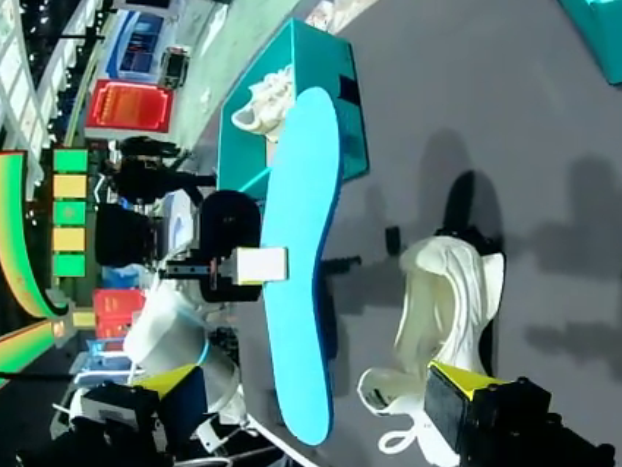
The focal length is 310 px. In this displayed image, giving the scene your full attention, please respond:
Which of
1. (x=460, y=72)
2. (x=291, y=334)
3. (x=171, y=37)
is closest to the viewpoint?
(x=291, y=334)

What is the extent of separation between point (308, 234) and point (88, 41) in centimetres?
1012.8

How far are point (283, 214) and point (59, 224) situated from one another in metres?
8.39

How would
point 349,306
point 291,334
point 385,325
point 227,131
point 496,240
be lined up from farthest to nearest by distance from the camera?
point 227,131 > point 349,306 > point 385,325 > point 496,240 > point 291,334

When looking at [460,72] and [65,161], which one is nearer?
[460,72]

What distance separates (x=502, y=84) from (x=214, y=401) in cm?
58.2

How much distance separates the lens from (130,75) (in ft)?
20.28

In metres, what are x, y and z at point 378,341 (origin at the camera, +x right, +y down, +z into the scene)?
(0.108, 0.172, 0.467)

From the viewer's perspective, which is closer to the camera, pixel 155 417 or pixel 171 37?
pixel 155 417

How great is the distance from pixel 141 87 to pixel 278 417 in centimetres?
821.2

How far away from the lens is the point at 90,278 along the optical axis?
246.13 inches

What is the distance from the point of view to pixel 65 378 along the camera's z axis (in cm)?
490.4

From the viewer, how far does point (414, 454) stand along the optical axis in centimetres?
37.2

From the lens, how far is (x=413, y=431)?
27.3 cm

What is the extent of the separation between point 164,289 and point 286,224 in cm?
28.0

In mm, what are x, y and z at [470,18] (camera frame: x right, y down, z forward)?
(231, -324, 332)

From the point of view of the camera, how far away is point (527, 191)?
0.29m

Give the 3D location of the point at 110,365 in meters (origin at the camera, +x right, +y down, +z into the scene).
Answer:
(-4.570, 2.876, 5.488)

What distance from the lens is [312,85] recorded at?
468 millimetres

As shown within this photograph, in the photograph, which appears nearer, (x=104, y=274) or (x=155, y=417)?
(x=155, y=417)

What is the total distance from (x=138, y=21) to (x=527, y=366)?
9519 mm

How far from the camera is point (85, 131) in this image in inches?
229.42

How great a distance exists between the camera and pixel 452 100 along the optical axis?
0.37 meters
